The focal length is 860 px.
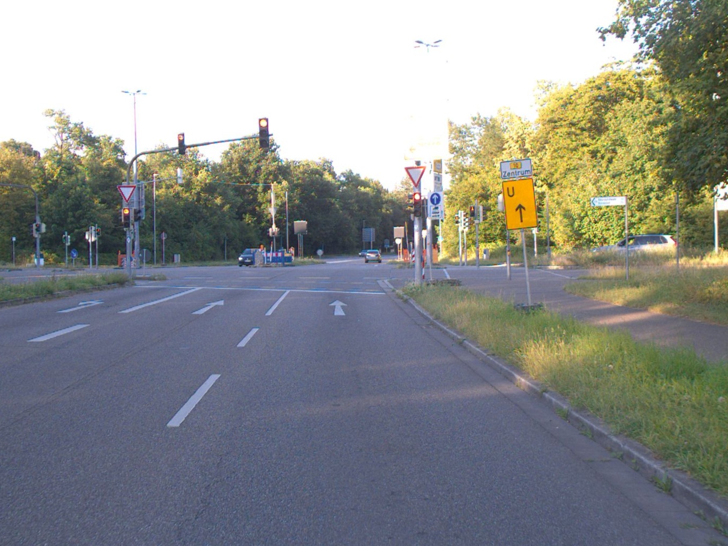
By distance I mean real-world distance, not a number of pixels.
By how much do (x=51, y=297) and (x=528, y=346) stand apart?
17325 millimetres

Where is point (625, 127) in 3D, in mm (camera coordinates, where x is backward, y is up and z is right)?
(-66951, 10709, 20162)

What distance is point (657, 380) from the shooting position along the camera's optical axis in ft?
27.3

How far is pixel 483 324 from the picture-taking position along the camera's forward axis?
13293 mm

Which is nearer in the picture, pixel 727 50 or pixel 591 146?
pixel 727 50

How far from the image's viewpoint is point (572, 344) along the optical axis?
450 inches

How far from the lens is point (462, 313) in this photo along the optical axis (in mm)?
16014

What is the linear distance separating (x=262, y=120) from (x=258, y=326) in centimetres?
1889

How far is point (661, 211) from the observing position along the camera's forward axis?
62.5m

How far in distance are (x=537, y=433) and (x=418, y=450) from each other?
122 centimetres

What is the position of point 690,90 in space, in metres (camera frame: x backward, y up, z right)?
(-17.00, 3.40, 6.38)

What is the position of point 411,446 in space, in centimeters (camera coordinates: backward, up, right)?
(-667, -126, 36)

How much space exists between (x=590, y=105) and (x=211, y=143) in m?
48.7

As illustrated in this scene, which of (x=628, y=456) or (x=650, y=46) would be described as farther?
(x=650, y=46)

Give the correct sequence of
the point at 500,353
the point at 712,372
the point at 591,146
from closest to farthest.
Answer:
the point at 712,372, the point at 500,353, the point at 591,146

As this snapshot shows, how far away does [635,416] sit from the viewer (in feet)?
23.2

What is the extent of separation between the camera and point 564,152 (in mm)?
78305

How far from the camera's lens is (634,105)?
71315 millimetres

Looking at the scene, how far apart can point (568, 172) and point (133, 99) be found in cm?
3816

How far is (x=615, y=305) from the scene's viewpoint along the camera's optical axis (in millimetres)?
19194

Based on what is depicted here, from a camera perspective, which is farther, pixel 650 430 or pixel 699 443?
pixel 650 430

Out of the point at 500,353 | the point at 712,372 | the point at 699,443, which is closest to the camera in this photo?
the point at 699,443

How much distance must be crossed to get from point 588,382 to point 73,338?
8.85 m
